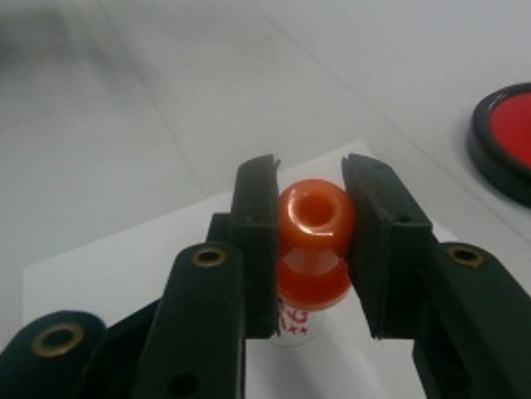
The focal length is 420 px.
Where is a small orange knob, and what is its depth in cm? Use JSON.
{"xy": [316, 209], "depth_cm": 9.1}
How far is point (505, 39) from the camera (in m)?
0.239
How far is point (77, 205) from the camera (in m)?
0.177
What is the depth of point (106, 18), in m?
0.293
